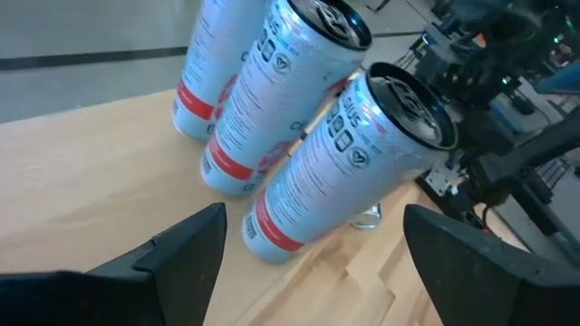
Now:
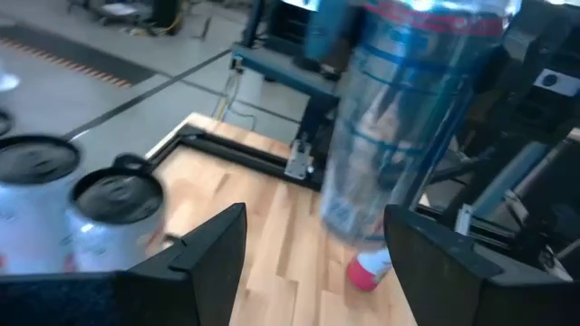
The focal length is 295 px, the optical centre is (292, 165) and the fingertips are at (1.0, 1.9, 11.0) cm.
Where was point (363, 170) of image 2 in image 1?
out of view
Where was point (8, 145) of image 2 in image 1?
out of view
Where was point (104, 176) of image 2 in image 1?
[394, 74]
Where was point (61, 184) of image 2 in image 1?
[349, 58]
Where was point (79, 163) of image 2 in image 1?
[368, 46]
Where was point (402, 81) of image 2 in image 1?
out of view
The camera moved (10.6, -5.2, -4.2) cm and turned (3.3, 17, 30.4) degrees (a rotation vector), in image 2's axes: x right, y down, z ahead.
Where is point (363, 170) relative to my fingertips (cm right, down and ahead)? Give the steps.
In image 1: out of view, so can't triangulate
Depth by eye ≈ 13.8 cm
Right of the camera = (x - centre x) × depth / focal length = (363 - 292) × 13.8 / 295 = 3.3 cm
Down from the camera = (y - centre y) × depth / focal length = (170 - 165) × 13.8 / 295 = 0.2 cm
Offset = (right, down, depth) - fingertips = (3.3, 0.2, 13.8) - (1.0, 1.9, 11.0) = (2.3, -1.7, 2.8) cm
Would closing now pinch that exact spot? no
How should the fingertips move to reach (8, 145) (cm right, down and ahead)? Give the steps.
In image 1: out of view, so can't triangulate
Depth by eye ≈ 19.2 cm
Right of the camera ≈ -18.7 cm
Down from the camera ≈ -1.4 cm
Offset = (right, down, depth) - fingertips = (-18.7, -1.4, 19.2) - (1.0, 1.9, 11.0) = (-19.7, -3.3, 8.2) cm
Would closing now pinch that exact spot? no
